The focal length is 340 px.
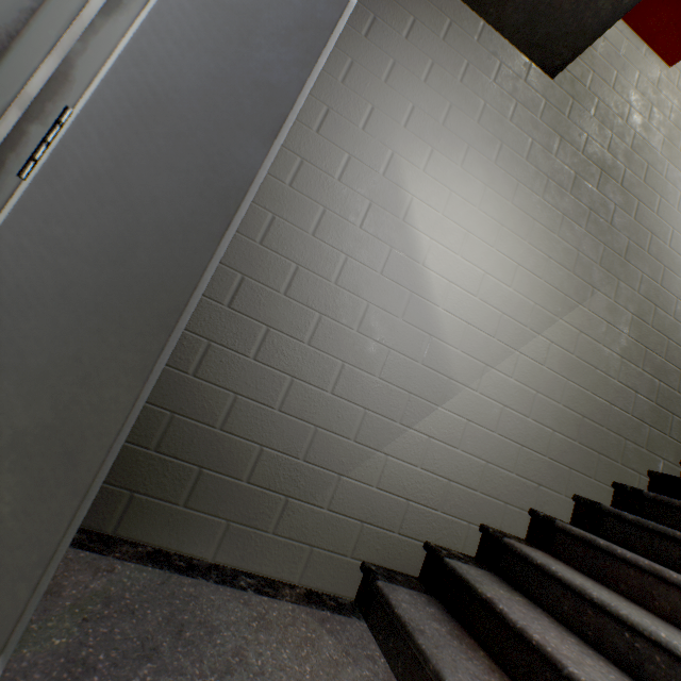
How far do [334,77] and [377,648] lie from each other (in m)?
2.62

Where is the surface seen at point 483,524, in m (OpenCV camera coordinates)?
(0.78, 1.00, 1.85)

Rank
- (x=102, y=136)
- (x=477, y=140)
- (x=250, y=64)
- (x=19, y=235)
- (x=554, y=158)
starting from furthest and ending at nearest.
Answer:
(x=554, y=158) → (x=477, y=140) → (x=250, y=64) → (x=102, y=136) → (x=19, y=235)

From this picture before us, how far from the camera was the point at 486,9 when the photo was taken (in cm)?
209

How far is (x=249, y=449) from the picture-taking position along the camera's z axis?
151 centimetres

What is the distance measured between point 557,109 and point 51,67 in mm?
2788

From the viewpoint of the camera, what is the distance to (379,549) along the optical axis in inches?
65.4

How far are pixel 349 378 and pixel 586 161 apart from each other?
228 centimetres

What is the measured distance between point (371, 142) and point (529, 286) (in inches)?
49.7

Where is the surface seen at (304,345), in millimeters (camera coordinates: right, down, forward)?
(-170, 23, 1623)

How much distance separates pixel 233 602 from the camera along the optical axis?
1.23 metres

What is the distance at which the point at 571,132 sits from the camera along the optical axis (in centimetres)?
232

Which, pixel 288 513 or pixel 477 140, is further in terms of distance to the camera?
pixel 477 140

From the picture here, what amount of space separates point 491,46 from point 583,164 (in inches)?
38.7

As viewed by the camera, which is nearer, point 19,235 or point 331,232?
point 19,235

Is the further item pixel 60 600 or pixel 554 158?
pixel 554 158

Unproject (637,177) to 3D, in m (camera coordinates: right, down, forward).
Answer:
(2.19, -1.20, 2.50)

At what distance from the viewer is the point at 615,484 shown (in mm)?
2158

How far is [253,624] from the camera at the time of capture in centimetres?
117

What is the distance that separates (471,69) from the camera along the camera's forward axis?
208 cm

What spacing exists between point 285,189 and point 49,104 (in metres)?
1.06

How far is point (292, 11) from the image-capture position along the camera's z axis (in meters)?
0.82

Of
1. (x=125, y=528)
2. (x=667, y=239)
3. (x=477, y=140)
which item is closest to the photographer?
(x=125, y=528)
